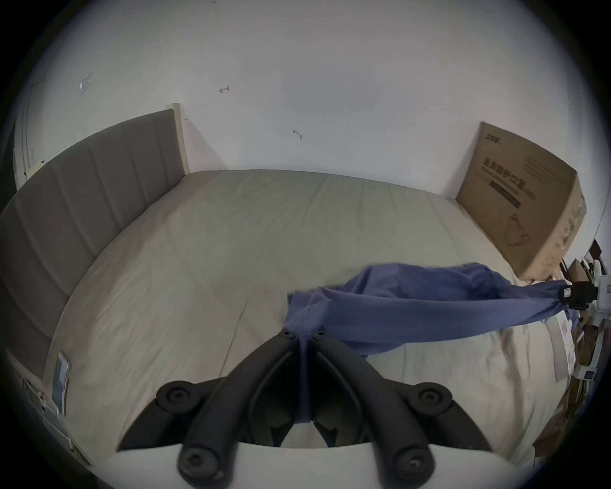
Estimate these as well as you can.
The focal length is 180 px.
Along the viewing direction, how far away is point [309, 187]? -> 0.631 m
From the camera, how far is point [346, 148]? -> 0.715 m
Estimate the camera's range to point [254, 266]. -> 0.346 m
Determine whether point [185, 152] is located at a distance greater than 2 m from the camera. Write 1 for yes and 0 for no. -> 0
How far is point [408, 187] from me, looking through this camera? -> 0.760 m
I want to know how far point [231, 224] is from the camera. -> 0.446 m
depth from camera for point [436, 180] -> 0.751 m
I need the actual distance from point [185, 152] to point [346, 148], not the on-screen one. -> 0.805 m
